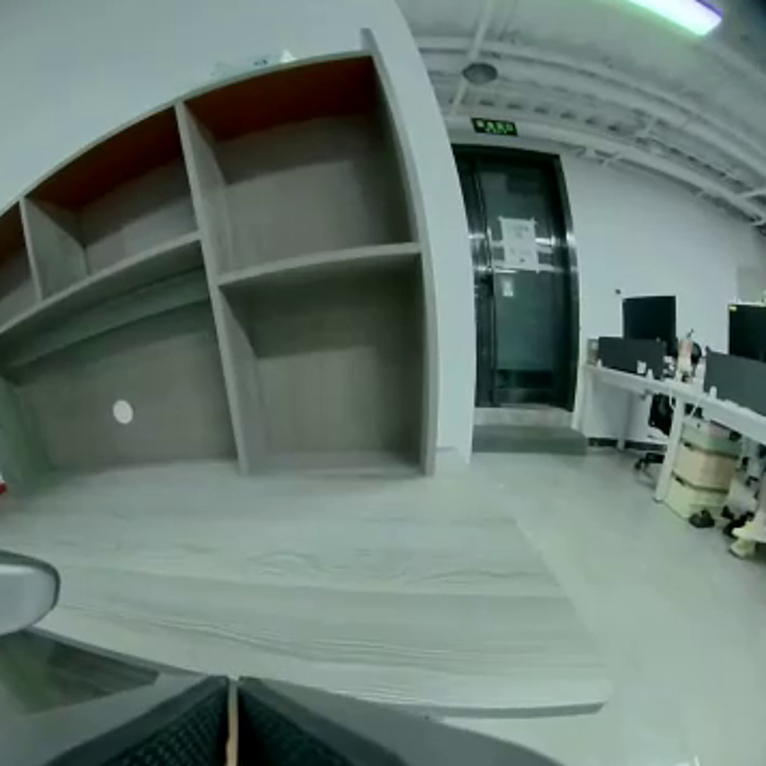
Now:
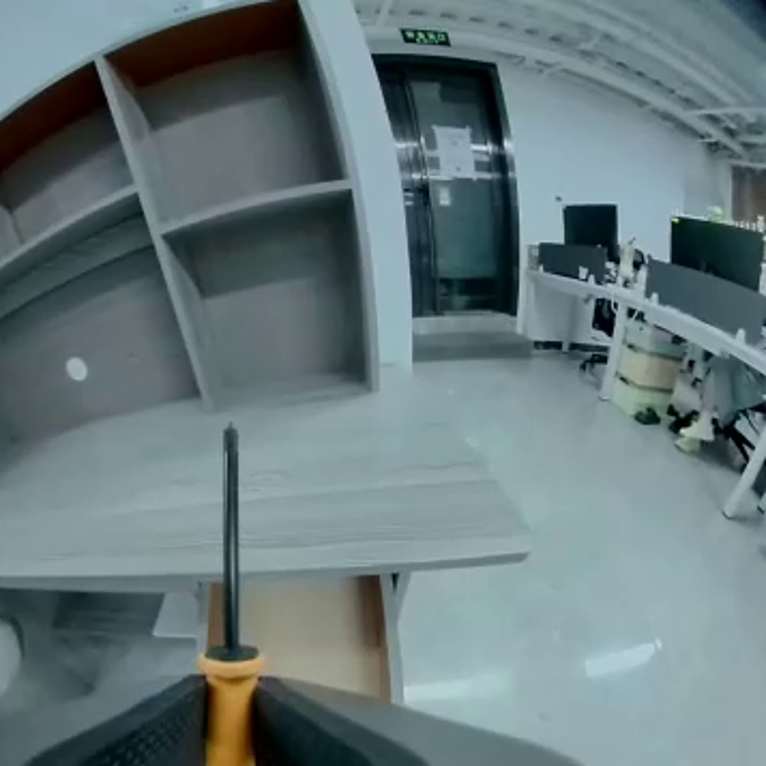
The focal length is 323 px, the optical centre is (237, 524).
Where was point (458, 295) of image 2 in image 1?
[515, 387]
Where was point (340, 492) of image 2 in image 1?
[377, 593]
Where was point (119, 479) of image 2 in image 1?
[133, 532]
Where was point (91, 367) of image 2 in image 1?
[136, 412]
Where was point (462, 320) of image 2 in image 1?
[518, 413]
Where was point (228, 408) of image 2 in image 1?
[267, 474]
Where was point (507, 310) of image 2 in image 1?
[563, 404]
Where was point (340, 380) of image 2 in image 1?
[391, 460]
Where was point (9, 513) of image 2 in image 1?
[18, 543]
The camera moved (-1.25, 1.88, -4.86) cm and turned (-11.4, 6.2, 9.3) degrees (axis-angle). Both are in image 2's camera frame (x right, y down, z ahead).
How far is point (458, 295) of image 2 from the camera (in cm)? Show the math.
In image 1: (515, 387)
Lens distortion: too large to triangulate
Estimated depth: about 215.3 cm
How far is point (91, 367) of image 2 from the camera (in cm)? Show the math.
In image 1: (136, 412)
Lens distortion: too large to triangulate
Estimated depth: about 59.4 cm
